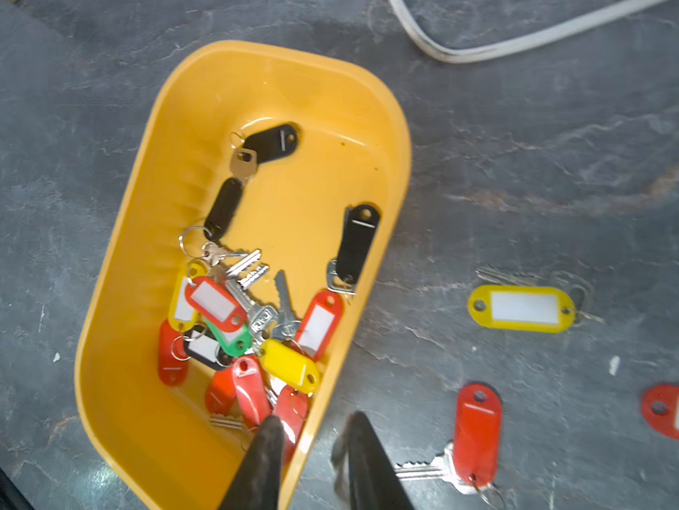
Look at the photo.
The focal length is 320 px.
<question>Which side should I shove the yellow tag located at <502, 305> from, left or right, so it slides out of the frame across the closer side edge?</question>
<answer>left</answer>
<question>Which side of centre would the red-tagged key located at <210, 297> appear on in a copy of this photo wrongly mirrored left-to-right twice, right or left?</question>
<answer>left</answer>
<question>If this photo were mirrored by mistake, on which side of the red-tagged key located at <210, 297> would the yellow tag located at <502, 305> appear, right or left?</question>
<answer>left</answer>
